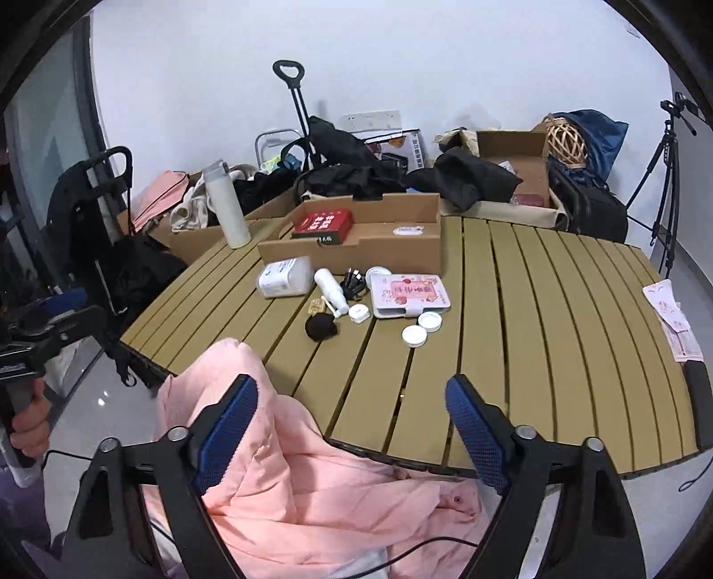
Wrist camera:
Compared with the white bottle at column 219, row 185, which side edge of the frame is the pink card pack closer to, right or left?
right

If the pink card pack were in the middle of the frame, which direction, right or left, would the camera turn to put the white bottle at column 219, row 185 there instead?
left

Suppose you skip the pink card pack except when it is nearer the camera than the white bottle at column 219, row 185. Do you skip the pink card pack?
no

